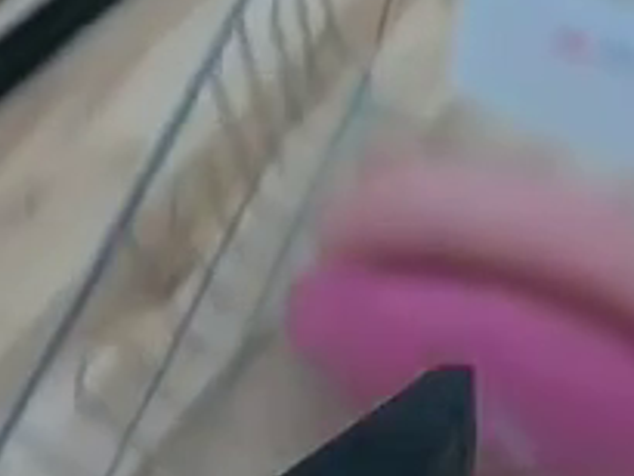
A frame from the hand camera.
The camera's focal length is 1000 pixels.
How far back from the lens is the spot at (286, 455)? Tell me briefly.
The distance between the lens and the spot at (286, 455) is 49.8 centimetres.

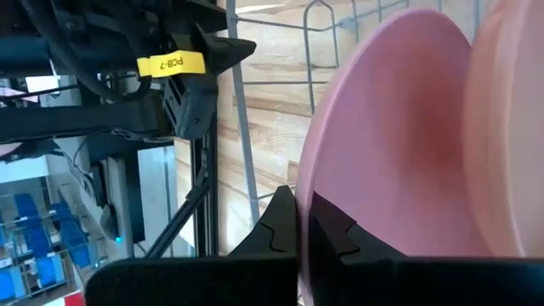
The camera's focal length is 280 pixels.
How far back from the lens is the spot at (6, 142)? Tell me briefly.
The distance between the lens and the spot at (6, 142) is 34.6 centimetres.

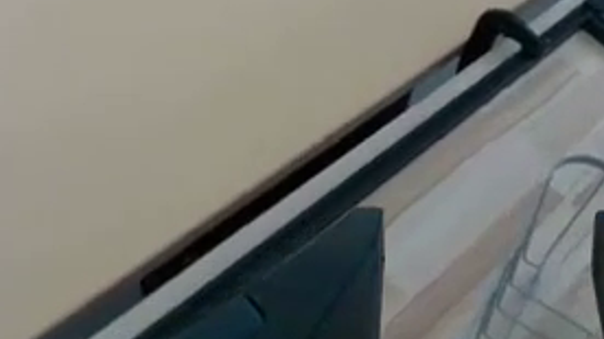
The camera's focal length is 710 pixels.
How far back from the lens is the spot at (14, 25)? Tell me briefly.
The distance between the lens and the spot at (14, 25) is 73.0 centimetres.

